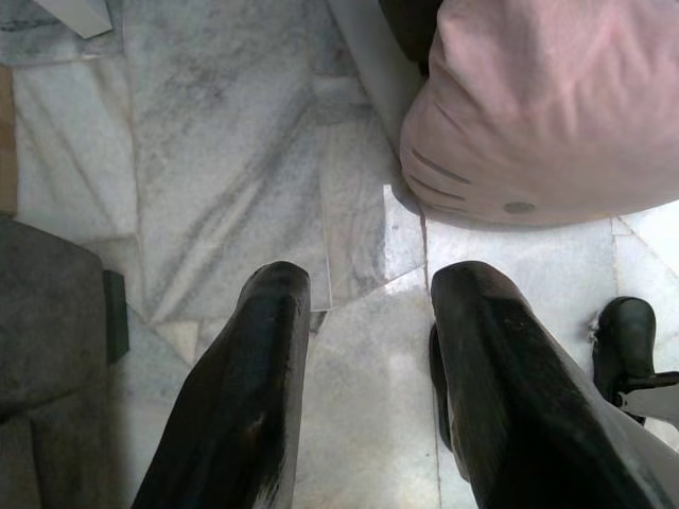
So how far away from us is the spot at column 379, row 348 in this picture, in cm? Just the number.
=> 61.3
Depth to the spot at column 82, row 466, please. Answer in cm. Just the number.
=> 48.6
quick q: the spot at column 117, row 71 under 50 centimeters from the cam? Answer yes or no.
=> No.
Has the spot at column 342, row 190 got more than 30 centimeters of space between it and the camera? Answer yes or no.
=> Yes.
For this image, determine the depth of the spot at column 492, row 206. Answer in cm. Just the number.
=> 49.1
